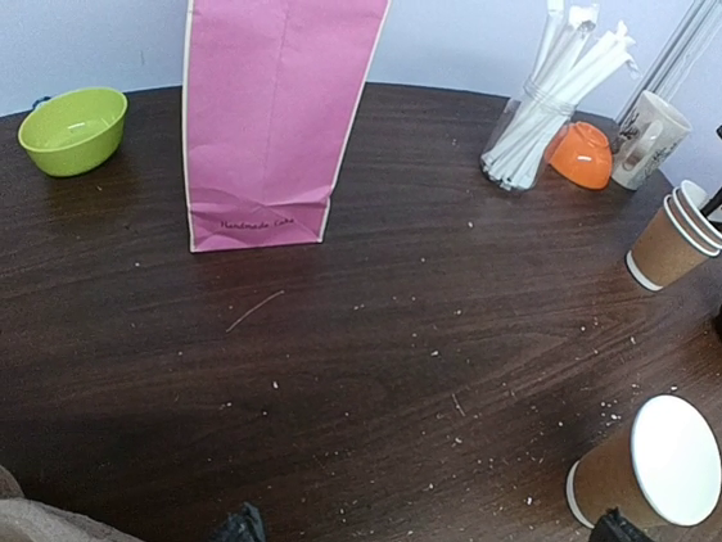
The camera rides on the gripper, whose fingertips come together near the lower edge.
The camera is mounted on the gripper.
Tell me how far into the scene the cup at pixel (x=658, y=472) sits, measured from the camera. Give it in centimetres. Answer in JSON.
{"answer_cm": 22.1}
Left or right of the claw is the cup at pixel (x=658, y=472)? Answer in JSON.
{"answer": "right"}
